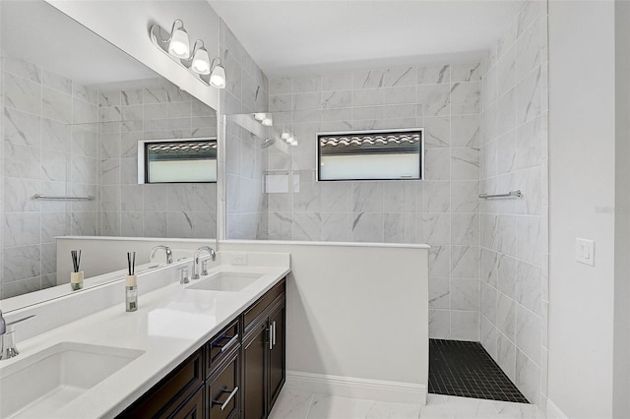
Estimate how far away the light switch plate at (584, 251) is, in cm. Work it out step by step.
Edge pixels: (585, 238), (585, 264)
Physical size: about 12.8 cm
Size in the image = 264 - 238 = 26 px
Focal length: about 330 px
Depth = focal length * physical size / size in the image = 330 * 12.8 / 26 = 162.5 cm
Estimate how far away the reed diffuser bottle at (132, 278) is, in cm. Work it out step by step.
Edge pixels: (131, 252), (131, 311)
Physical size: about 25.3 cm
Size in the image = 311 - 252 = 59 px
Depth = focal length * physical size / size in the image = 330 * 25.3 / 59 = 141.5 cm
